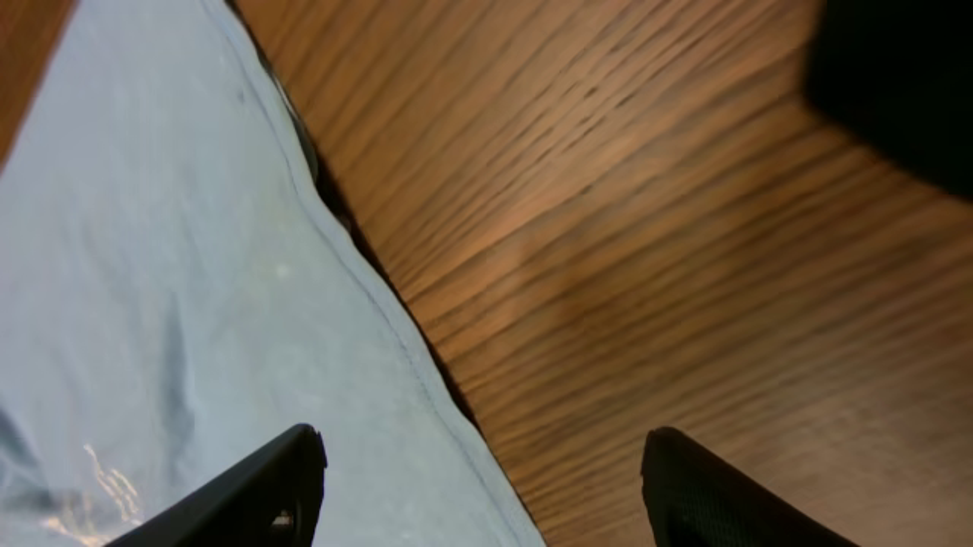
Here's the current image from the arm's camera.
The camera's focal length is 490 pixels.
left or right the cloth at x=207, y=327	left
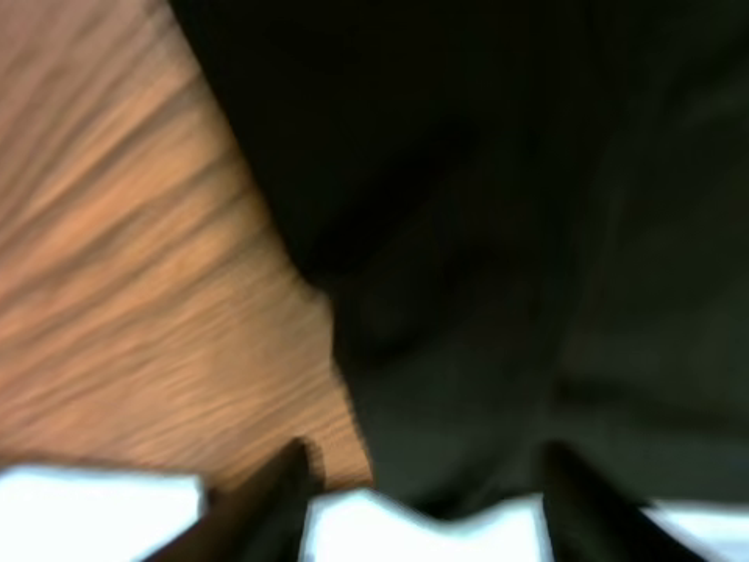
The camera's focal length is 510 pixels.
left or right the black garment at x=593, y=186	right
